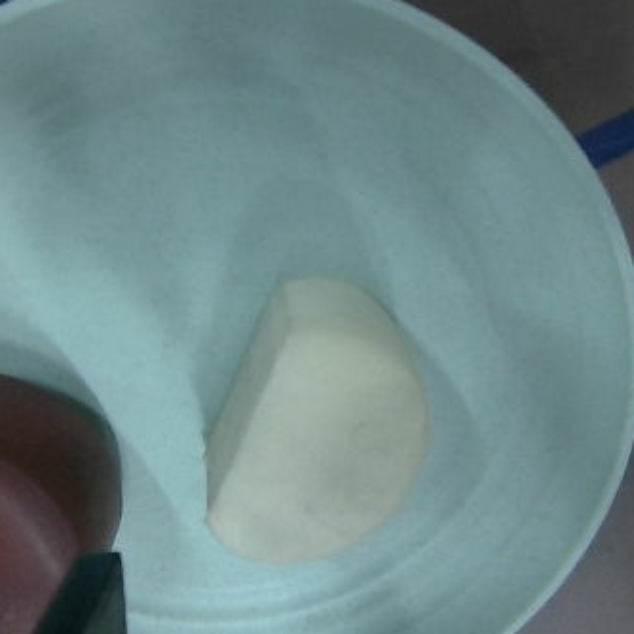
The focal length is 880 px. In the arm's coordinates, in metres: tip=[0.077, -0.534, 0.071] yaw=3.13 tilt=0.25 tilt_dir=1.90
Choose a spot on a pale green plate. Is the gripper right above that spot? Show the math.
Pale green plate: at (71, 204)
Going straight down, the gripper lands at: (362, 469)
Gap right in the picture ≈ -0.064 m
Gap up in the picture ≈ 0.051 m
Picture right, in the arm's axes = (cos(yaw), sin(yaw)) = (cos(3.13), sin(3.13)) = (-1.000, 0.012)
Picture up, in the arm's axes = (-sin(yaw), cos(yaw)) = (-0.012, -1.000)
Move = gap right × picture right + gap up × picture up = -0.064 × (-1.000, 0.012) + 0.051 × (-0.012, -1.000) = (0.063, -0.052) m
Goal = tip + move = (0.077, -0.534) + (0.063, -0.052) = (0.140, -0.586) m
Distance to move = √(0.063² + (-0.052)²) = 0.082 m
Lined up (within 0.02 m)? 0.082 ≥ 0.02, so no
